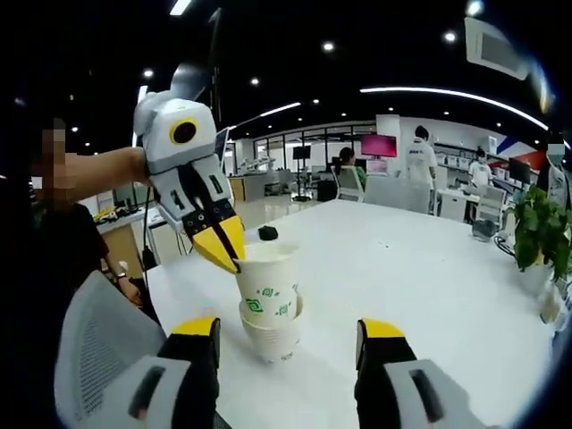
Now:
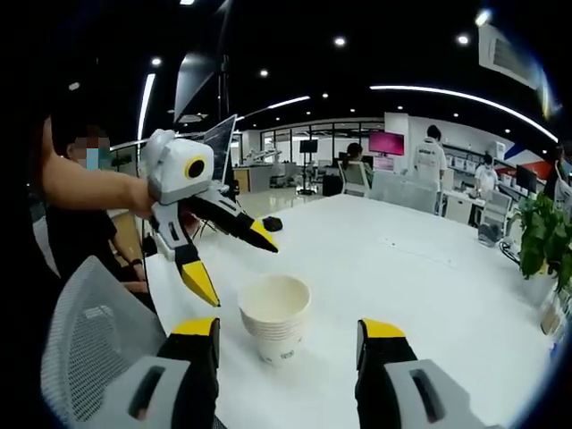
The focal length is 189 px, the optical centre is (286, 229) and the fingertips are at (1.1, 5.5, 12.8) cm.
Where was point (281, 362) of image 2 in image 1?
[281, 363]
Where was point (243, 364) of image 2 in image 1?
[243, 365]
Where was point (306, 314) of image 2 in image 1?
[303, 316]
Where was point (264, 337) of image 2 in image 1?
[264, 339]
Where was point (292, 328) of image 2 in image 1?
[290, 330]
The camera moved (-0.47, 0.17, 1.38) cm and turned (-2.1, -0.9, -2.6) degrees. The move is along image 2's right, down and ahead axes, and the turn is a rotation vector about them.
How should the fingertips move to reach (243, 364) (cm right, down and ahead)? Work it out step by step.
Match in image 1: (243, 365)
Lens distortion: too large to triangulate
Estimated depth ≈ 20.3 cm
Right of the camera ≈ -5.9 cm
Down from the camera ≈ 18.3 cm
Offset = (right, down, depth) − fingertips = (-5.9, 18.3, 20.3) − (1.1, 5.5, 12.8) = (-7.0, 12.8, 7.5) cm
Is that point where the fingertips would close? no
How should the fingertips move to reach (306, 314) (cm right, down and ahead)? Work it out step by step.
Match in image 1: (303, 316)
Lens distortion: small
Corrected for the turn = (303, 316) rotated by (2.1, 0.9, 2.6) degrees = (302, 309)
Disparity in y = 309 − 314 = -5 px, too small to triangulate
Estimated depth ≈ 17.4 cm
Right of the camera ≈ 1.9 cm
Down from the camera ≈ 8.5 cm
Offset = (right, down, depth) − fingertips = (1.9, 8.5, 17.4) − (1.1, 5.5, 12.8) = (0.8, 3.0, 4.6) cm
Is that point where the fingertips would close? no
